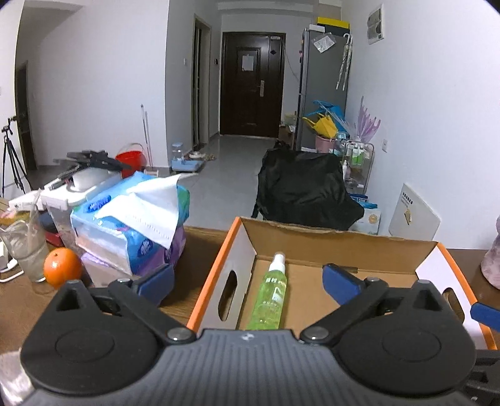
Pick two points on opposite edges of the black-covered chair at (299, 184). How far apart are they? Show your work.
Physical size: about 51.7 cm
Endpoints: (257, 178), (349, 193)
Size in the image = sqrt((349 - 257)^2 + (193 - 178)^2) = 93 px
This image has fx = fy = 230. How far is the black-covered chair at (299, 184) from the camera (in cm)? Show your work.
Depth = focal length * physical size / size in the image = 230 * 51.7 / 93 = 127.9 cm
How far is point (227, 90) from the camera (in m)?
4.050
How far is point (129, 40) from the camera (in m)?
1.824
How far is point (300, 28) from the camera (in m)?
3.255
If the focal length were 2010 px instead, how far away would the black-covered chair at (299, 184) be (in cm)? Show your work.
Depth = focal length * physical size / size in the image = 2010 * 51.7 / 93 = 1117.4 cm
